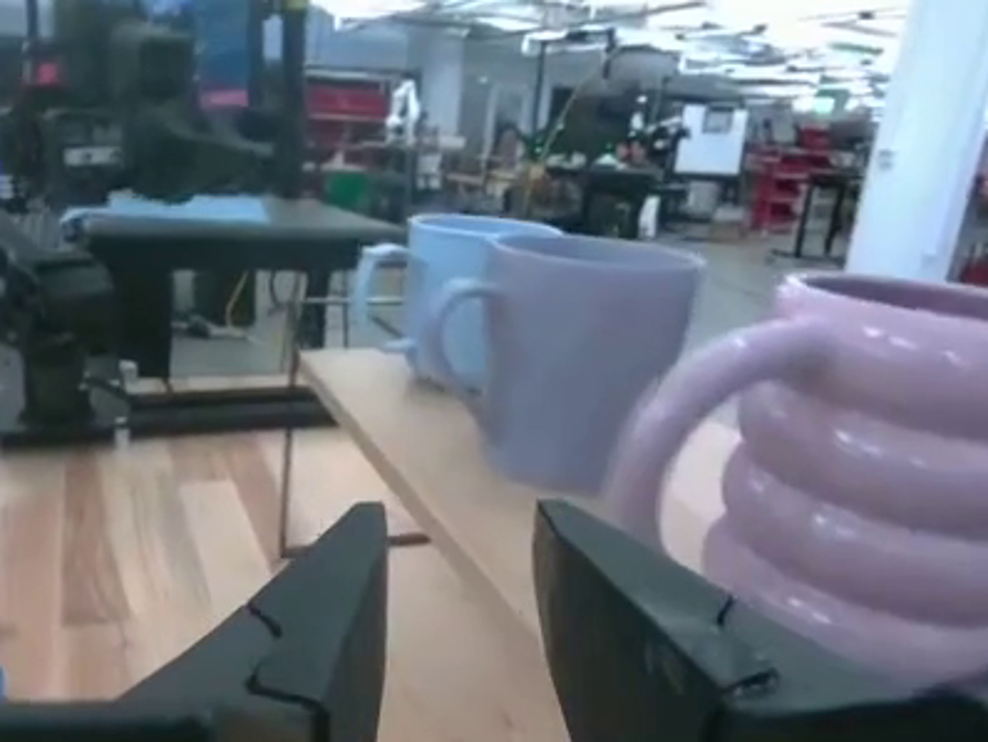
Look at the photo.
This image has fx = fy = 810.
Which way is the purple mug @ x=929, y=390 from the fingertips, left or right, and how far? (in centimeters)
right by 12.2 cm
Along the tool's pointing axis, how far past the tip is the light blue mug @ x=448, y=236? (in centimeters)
33.6 cm
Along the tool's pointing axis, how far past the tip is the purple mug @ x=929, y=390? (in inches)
3.4 in
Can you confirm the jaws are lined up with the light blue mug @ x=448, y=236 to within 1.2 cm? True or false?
false
